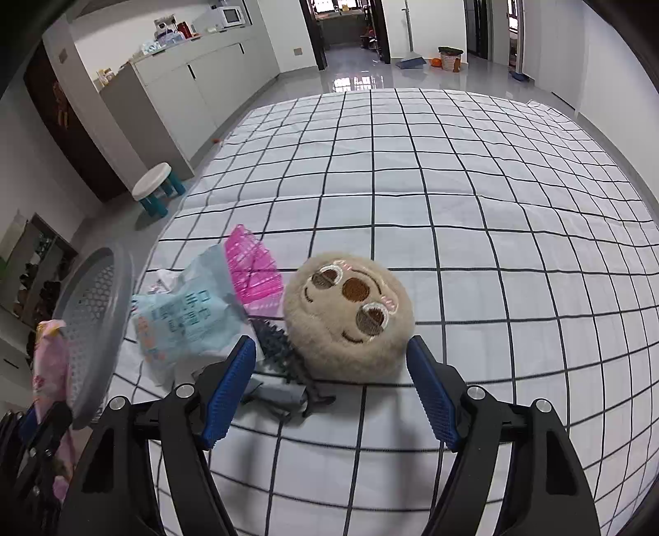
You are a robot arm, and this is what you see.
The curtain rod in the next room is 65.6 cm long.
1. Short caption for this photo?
Plush sloth face on a checked cloth
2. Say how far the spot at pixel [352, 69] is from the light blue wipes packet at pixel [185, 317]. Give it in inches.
roughly 119.3in
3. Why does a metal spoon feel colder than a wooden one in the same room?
Metal conducts heat away from your hand faster than wood does.
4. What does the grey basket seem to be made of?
Perforated plastic
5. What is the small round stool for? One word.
Sitting
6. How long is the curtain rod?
65.6 cm
